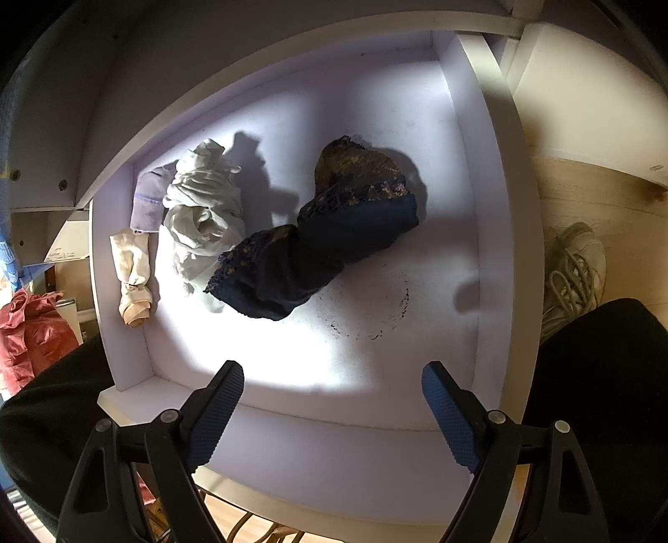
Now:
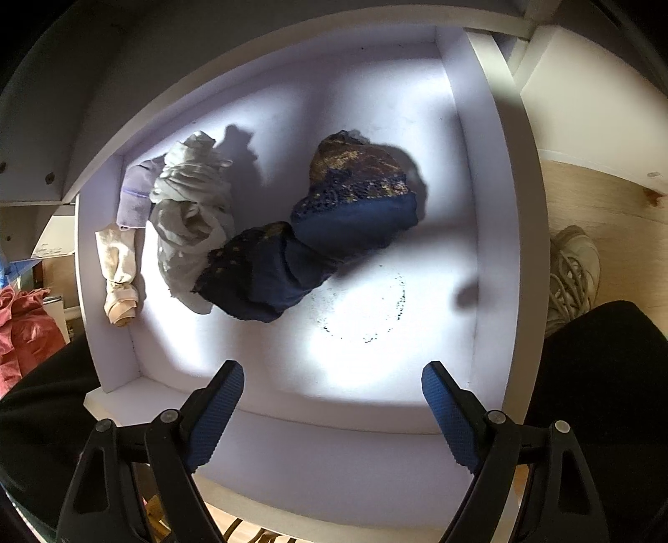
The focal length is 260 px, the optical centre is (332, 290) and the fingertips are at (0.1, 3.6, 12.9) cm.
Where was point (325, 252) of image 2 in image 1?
[330, 253]
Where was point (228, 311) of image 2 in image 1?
[239, 310]
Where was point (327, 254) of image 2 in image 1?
[332, 255]
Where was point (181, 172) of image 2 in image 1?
[193, 179]
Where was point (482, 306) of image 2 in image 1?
[482, 305]
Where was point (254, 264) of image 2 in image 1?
[261, 266]
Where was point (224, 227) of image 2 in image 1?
[235, 230]
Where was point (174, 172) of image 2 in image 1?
[185, 179]
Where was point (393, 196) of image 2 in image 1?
[393, 198]
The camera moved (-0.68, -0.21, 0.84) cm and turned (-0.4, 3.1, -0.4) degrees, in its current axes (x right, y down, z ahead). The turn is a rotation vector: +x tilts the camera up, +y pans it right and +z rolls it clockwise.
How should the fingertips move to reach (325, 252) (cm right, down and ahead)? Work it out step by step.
In image 1: (330, 253)
Lens distortion: small
With the camera's turn undone = (330, 253) rotated by (0.4, -3.1, 0.4) degrees = (316, 251)
Shift in x = 316 − 325 = -9 px, too small to triangulate
Depth by eye ≈ 17.0 cm
Right of the camera = (x − centre x) × depth ÷ focal length = (325 − 332) × 17.0 ÷ 260 = -0.5 cm
Down from the camera = (y − centre y) × depth ÷ focal length = (252 − 290) × 17.0 ÷ 260 = -2.5 cm
Offset = (right, down, depth) − fingertips = (-0.5, -2.5, 17.0) − (0.1, 3.6, 12.9) = (-0.6, -6.1, 4.1) cm
Would the fingertips close on that exact spot? no
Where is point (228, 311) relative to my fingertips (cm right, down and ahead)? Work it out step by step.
In image 1: (239, 310)
Lens distortion: small
With the camera's turn undone = (239, 310) rotated by (0.4, -3.1, 0.4) degrees = (223, 308)
Shift in x = 223 − 228 = -5 px, too small to triangulate
Depth by eye ≈ 17.9 cm
Right of the camera ≈ -7.6 cm
Down from the camera ≈ 1.5 cm
Offset = (right, down, depth) − fingertips = (-7.6, 1.5, 17.9) − (0.1, 3.6, 12.9) = (-7.7, -2.1, 5.0) cm
Would the fingertips close on that exact spot? no
